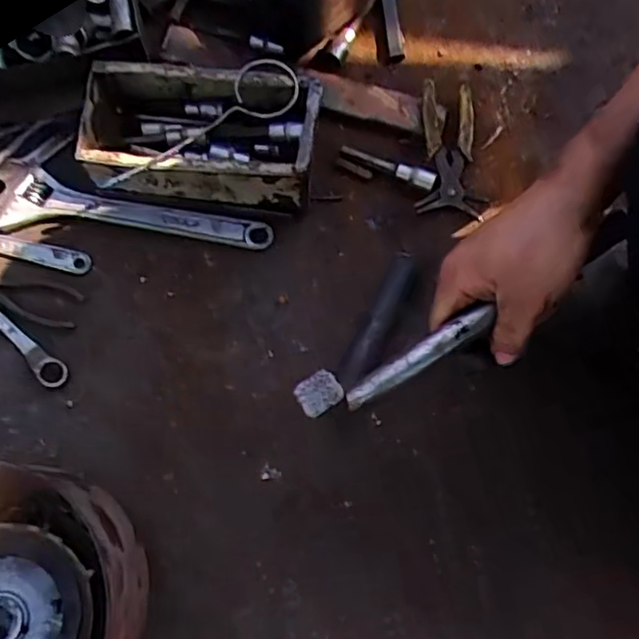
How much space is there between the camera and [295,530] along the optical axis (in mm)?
539

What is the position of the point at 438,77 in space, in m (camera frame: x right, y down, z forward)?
(0.117, -0.236, 0.602)

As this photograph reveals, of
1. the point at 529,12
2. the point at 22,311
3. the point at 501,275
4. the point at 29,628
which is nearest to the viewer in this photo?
the point at 501,275

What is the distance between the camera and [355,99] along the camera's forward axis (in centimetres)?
61.7

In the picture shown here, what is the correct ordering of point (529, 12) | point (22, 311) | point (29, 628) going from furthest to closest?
1. point (529, 12)
2. point (22, 311)
3. point (29, 628)

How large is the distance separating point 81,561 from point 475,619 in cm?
33.6

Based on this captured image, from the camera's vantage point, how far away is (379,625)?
1.713ft

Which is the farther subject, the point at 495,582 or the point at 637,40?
the point at 637,40

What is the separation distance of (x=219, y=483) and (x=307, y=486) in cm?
7.9

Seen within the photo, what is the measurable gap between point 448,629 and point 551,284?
0.319 m

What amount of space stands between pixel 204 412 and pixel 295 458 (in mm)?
95

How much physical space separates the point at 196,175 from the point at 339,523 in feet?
1.084

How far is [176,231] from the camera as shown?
0.598 meters

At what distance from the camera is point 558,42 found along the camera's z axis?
2.092ft

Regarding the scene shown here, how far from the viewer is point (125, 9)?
0.620m

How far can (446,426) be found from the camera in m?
0.563

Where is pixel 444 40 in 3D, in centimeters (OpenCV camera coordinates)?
(12.9, -28.8, 63.6)

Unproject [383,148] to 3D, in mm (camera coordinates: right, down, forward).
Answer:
(65, -173, 623)

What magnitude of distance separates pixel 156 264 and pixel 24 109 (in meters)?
0.218

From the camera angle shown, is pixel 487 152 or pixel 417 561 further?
pixel 487 152

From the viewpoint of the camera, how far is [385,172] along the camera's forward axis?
61.8 centimetres

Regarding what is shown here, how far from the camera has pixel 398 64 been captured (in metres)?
0.630

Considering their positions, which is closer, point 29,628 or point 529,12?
point 29,628
